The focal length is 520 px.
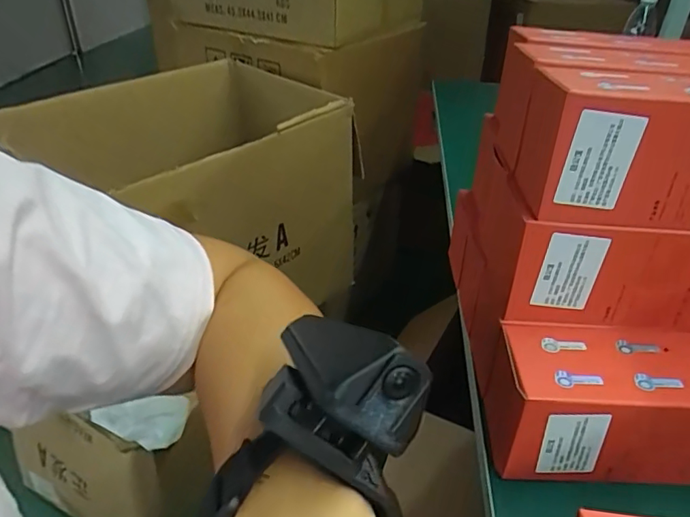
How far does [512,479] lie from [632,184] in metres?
0.221

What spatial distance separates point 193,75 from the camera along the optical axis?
119.1 cm

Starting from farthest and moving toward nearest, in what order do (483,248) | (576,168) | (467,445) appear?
(467,445), (483,248), (576,168)

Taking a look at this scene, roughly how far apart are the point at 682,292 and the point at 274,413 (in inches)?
12.89

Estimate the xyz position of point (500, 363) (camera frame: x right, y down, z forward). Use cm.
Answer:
(14.9, 10.0, 48.6)

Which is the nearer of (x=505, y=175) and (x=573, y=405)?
(x=573, y=405)

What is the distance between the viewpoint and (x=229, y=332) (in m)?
0.283

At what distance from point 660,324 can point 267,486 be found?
1.073 ft

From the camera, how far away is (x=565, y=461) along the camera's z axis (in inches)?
13.70

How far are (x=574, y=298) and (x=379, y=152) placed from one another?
157.6 cm

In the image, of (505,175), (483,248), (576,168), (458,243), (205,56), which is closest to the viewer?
(576,168)

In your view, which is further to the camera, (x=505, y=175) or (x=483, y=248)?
(x=483, y=248)

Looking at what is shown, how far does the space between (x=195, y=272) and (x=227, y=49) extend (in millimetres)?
1002

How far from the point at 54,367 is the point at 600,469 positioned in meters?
0.344

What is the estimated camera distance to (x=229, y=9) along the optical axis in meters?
1.096

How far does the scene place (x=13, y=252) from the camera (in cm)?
20.6

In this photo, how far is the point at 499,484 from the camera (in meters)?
0.360

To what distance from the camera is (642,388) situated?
32.9 centimetres

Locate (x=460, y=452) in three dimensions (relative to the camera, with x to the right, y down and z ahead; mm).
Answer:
(190, 320, 845)

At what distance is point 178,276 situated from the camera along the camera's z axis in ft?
0.898

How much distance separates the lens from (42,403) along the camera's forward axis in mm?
249

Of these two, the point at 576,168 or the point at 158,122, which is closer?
the point at 576,168

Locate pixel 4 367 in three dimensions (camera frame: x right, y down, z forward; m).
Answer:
(-0.132, 0.043, 0.217)
